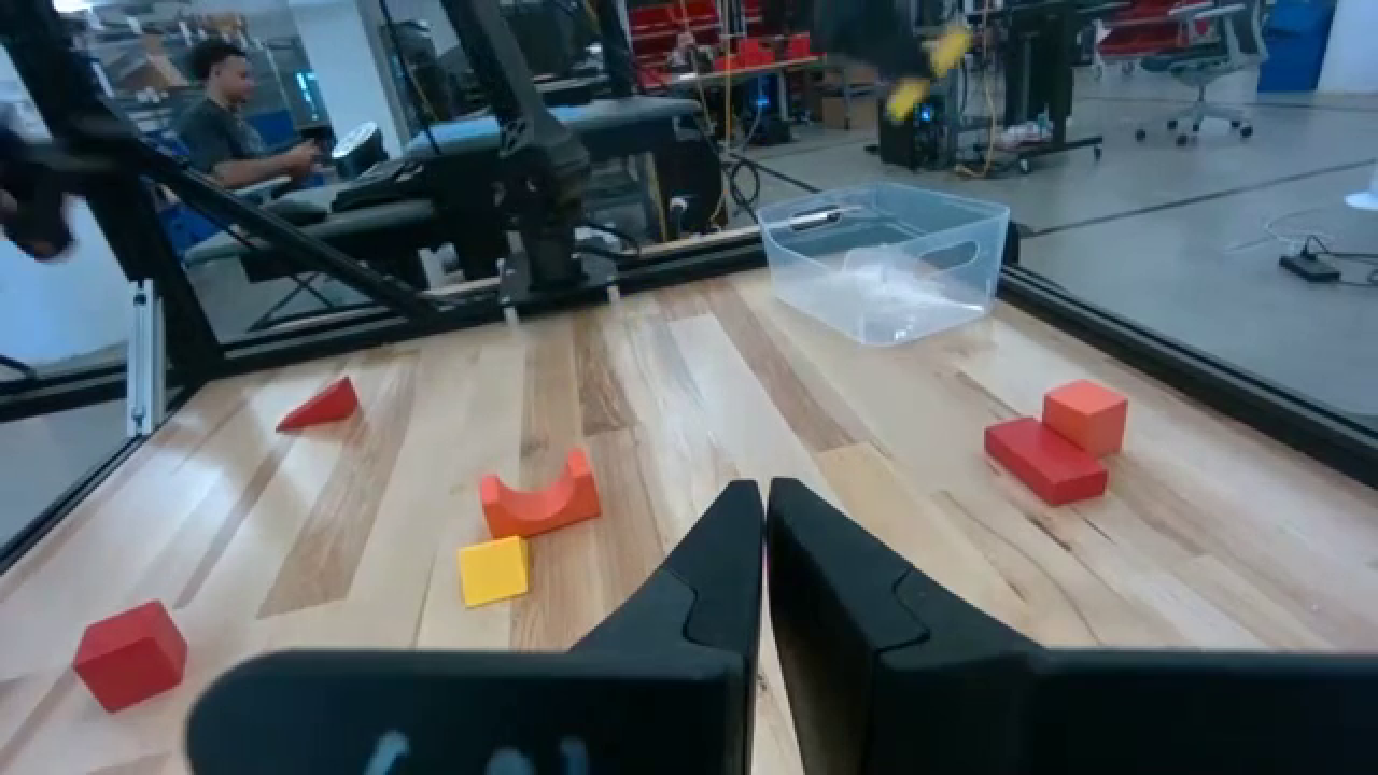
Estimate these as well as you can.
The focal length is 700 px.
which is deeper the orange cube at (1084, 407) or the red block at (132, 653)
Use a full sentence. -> Out of the orange cube at (1084, 407) and the red block at (132, 653), the one further from the camera is the orange cube.
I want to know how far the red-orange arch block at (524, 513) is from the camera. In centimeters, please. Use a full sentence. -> The distance between the lens and the red-orange arch block at (524, 513) is 38.4 centimeters.
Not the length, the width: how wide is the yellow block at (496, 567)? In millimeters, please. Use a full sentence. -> The yellow block at (496, 567) has a width of 34 millimeters.
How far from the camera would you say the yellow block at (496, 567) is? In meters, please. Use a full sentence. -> The z-distance from the camera to the yellow block at (496, 567) is 0.351 meters.
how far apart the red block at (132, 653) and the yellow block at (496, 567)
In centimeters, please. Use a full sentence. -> The actual distance between the red block at (132, 653) and the yellow block at (496, 567) is close to 15.9 centimeters.
